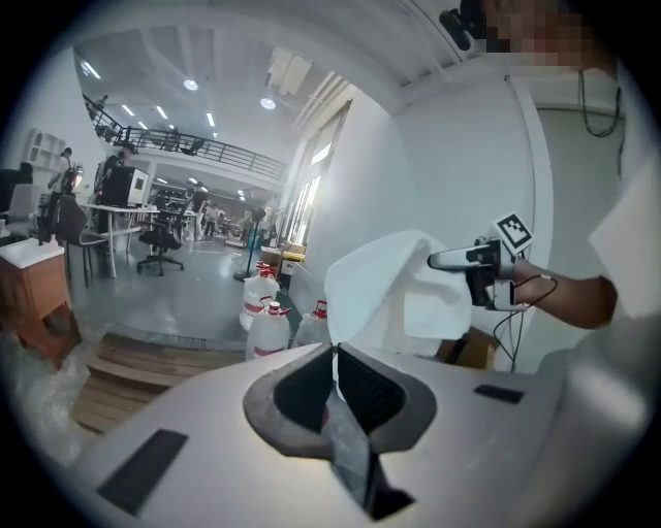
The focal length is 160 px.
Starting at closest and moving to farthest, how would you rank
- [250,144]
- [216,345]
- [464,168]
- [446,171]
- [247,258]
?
[464,168], [446,171], [216,345], [247,258], [250,144]

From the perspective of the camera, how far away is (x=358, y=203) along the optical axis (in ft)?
4.953

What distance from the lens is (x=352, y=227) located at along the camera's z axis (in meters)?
1.543

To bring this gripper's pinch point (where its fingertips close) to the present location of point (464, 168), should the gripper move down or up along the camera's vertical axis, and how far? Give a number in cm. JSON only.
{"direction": "up", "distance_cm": 62.9}

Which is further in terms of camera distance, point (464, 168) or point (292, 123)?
point (292, 123)

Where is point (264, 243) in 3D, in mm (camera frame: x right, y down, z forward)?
(-2376, -703, 5257)

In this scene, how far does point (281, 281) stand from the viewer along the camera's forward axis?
7.811 ft

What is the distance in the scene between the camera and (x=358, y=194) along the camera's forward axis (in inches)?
60.46

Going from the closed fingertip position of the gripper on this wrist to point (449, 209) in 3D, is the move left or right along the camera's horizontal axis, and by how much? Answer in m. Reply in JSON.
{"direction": "right", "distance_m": 0.686}

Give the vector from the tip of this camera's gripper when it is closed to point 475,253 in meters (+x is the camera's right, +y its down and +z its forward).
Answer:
(0.221, -0.070, 0.088)

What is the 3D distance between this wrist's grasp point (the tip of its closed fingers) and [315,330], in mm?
1031

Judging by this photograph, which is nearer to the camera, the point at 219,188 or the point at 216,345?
the point at 216,345

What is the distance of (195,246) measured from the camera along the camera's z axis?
125.20 inches

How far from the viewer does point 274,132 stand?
15.528ft

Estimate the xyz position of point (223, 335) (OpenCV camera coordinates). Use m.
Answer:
(-0.861, 0.574, 1.031)

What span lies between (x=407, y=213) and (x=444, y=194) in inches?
11.23

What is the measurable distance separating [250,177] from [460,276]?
22.306 ft

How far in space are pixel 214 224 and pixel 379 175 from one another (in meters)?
5.646

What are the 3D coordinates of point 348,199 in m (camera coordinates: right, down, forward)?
(0.186, -0.727, 1.685)

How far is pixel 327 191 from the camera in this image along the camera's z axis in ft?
7.072

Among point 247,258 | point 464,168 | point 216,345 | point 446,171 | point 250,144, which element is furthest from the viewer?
point 250,144

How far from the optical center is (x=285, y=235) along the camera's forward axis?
15.886ft

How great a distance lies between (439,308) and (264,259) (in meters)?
2.686

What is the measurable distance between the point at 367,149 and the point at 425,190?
1.029 metres

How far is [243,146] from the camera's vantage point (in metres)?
4.596

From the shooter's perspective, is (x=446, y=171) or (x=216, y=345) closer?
(x=446, y=171)

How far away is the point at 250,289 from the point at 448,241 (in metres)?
1.455
